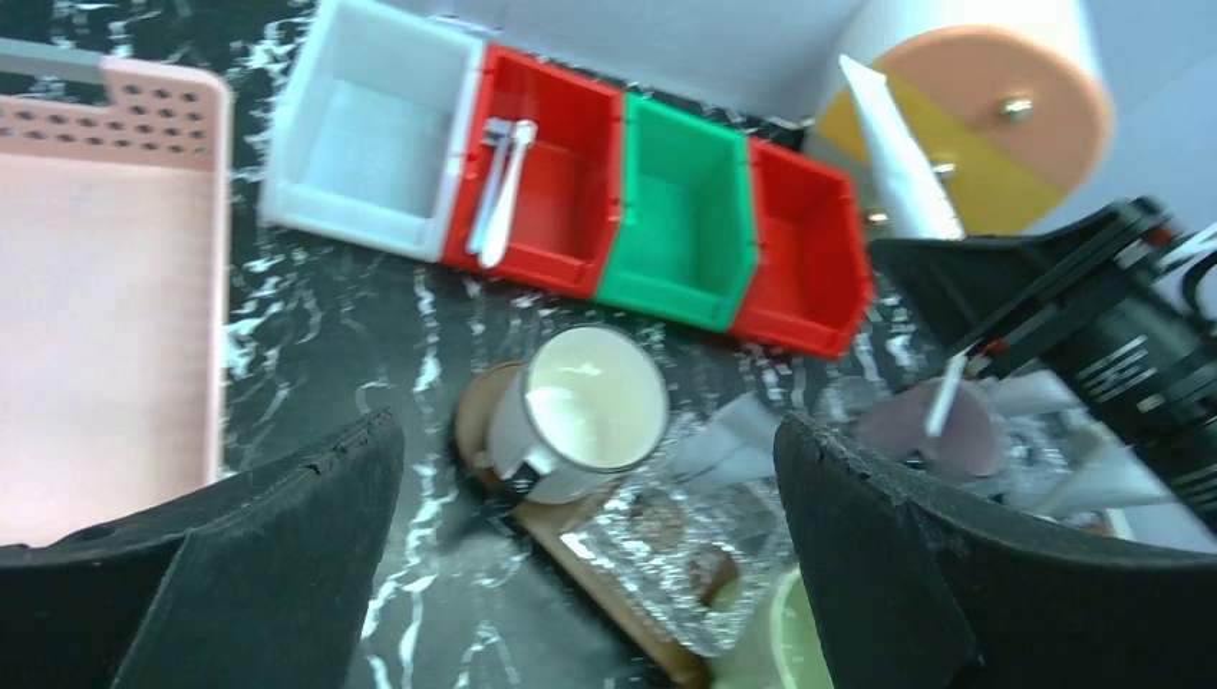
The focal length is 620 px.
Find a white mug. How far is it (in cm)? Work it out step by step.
Pixel: (580, 412)
Opposite edges: (495, 470), (652, 361)
Size in the image = √((652 − 495)² + (470 − 361)²) = 191 px
Real size ≈ 11.6 cm
Distance from the camera = focal length × real size / size in the image = 620 × 11.6 / 191 = 37.7 cm
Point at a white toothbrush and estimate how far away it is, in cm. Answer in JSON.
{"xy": [525, 128], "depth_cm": 53.9}
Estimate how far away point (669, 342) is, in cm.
53.3
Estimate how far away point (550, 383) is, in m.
0.342
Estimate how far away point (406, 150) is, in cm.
50.7
